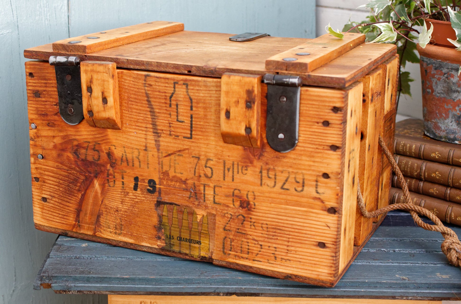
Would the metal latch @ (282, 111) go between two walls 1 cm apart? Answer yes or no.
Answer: no
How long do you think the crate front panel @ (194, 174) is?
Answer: 41.1 cm
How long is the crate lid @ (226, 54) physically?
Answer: 46.8 cm
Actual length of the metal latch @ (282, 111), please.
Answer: 8.8 cm
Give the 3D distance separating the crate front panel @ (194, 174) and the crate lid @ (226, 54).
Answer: 15.9 cm
